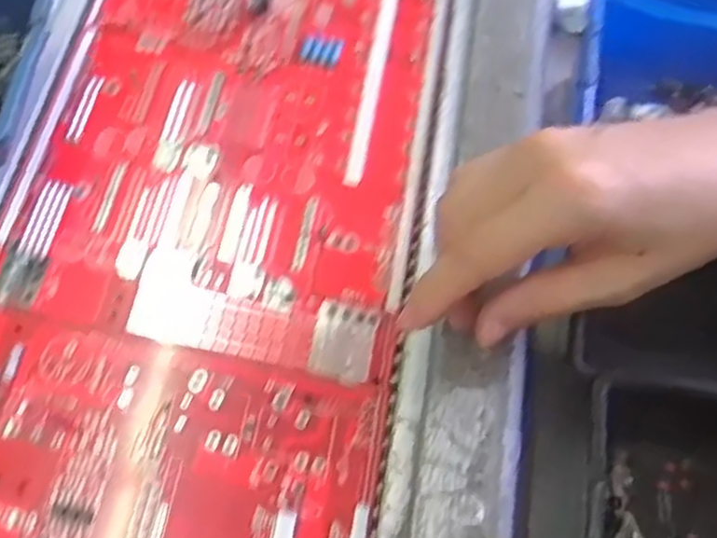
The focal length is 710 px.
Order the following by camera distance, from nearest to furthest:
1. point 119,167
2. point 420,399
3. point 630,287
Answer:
point 630,287 < point 420,399 < point 119,167

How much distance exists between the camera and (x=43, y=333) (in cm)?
30.6

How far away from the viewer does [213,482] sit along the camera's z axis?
0.953 ft

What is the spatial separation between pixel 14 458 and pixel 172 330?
0.086 meters

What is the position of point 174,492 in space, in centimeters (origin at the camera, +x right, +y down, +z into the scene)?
(-7.6, 9.2, 28.6)

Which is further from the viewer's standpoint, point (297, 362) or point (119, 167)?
point (119, 167)

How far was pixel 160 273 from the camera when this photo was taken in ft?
1.067

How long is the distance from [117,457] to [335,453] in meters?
0.091

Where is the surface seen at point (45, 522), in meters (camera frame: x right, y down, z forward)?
(-0.127, 0.104, 0.275)

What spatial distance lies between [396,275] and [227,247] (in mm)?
81

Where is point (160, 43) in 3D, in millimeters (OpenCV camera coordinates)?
(-109, -125, 381)

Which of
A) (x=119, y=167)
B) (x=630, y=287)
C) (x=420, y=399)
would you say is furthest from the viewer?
(x=119, y=167)

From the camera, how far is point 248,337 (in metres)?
0.318

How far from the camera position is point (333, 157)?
363 millimetres

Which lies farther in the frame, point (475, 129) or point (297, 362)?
point (475, 129)

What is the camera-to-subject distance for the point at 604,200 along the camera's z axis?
246 millimetres

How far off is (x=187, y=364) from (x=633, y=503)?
0.687 ft

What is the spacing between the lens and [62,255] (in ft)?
1.063

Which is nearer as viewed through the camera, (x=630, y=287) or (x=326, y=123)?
(x=630, y=287)

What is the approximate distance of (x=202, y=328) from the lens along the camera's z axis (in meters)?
0.316

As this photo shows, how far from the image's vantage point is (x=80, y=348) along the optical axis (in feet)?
1.006

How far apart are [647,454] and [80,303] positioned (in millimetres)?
270

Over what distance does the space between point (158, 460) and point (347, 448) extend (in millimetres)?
80
